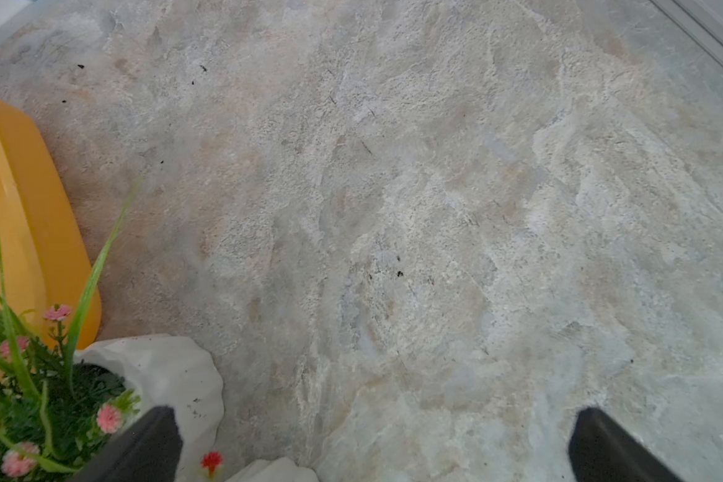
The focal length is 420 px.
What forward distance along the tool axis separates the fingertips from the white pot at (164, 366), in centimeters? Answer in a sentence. Along the gripper's pointing direction, the white pot at (164, 366) lies ahead of the fingertips by 12.4 cm.
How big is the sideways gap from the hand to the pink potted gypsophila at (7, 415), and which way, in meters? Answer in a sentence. Measured sideways from the fingers, the position of the pink potted gypsophila at (7, 415) is 0.161 m to the left.
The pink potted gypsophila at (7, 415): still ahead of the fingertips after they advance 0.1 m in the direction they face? No
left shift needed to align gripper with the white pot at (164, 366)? Yes
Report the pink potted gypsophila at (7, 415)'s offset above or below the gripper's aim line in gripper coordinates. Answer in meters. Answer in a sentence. In the gripper's own frame, the vertical correction needed to align with the pink potted gypsophila at (7, 415) is 0.072 m down.
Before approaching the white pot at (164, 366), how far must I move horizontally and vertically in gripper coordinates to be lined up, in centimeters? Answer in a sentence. The sideways and vertical offset from the gripper's axis to the white pot at (164, 366) is 13.6 cm to the left and 11.9 cm down.
